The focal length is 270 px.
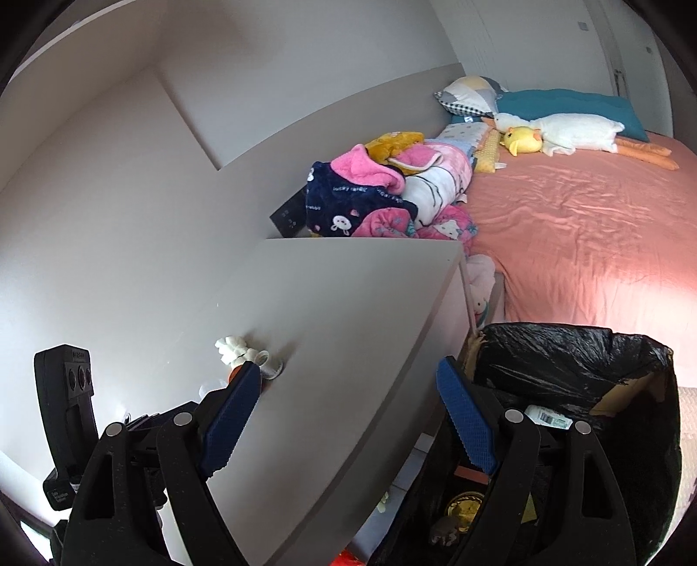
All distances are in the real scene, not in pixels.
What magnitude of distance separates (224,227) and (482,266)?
2.129 ft

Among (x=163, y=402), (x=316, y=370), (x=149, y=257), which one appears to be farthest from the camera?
(x=149, y=257)

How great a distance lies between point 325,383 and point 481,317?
0.375 metres

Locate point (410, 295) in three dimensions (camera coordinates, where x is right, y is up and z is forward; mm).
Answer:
(72, -3, 310)

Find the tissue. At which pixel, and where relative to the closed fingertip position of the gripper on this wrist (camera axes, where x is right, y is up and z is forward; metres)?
(233, 348), offset (-0.166, -0.043, 0.222)

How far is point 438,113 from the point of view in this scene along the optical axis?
130.7 centimetres

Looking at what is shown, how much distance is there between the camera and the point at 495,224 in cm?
71.5

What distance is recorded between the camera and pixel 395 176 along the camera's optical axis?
552 millimetres

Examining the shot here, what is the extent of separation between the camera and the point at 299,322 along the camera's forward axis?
36.6cm

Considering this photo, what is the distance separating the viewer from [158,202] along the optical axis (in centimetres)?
43.6

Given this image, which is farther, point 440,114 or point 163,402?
point 440,114

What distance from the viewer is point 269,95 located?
57.1 centimetres

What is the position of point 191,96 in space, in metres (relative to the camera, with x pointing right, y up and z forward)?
(-0.371, 0.467, 0.418)

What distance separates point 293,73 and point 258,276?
64.3cm

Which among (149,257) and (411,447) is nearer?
(411,447)

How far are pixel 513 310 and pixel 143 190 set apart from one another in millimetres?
993

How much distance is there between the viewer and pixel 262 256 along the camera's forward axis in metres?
0.583

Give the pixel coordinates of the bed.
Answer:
(588, 227)

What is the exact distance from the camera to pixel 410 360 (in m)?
0.262
